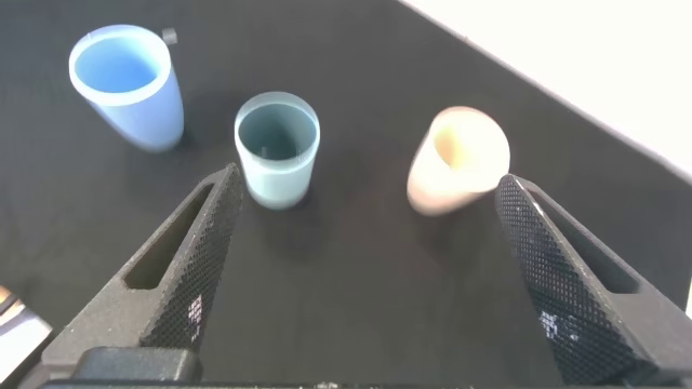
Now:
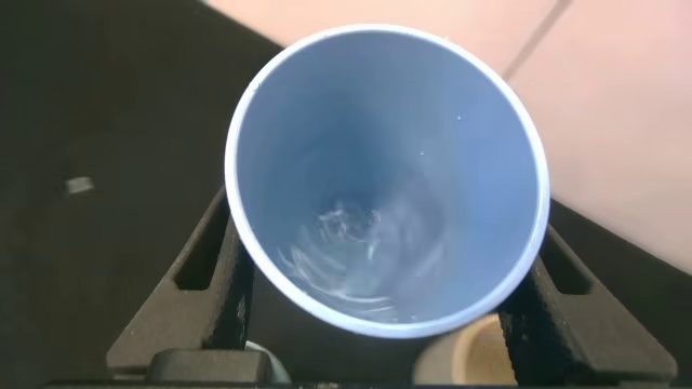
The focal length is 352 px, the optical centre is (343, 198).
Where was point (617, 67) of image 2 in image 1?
out of view
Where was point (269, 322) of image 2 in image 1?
hidden
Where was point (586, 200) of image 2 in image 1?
[568, 85]
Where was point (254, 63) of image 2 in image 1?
out of view
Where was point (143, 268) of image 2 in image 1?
[214, 94]
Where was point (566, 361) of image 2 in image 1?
on the gripper
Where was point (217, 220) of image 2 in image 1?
on the gripper
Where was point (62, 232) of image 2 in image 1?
hidden
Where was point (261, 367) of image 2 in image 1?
on the gripper
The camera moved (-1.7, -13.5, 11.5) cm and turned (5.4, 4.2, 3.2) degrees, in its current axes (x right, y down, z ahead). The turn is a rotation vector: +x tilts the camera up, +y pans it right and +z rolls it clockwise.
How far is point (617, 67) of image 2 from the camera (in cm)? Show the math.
In image 1: out of view, so can't triangulate
Depth ≈ 32.6 cm
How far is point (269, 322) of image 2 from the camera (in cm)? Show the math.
In image 1: hidden, so can't triangulate
Depth ≈ 29.8 cm
